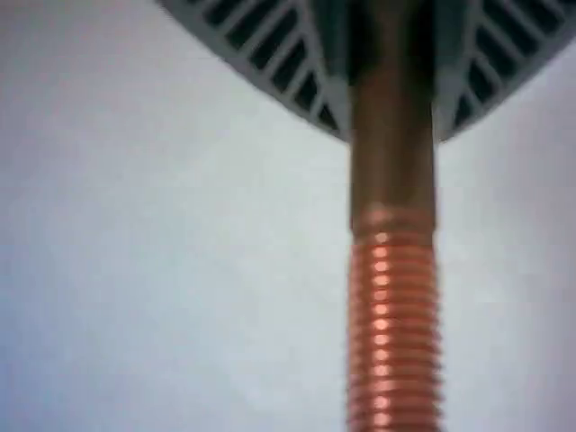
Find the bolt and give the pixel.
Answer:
[393,271]

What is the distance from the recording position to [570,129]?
16.6 centimetres
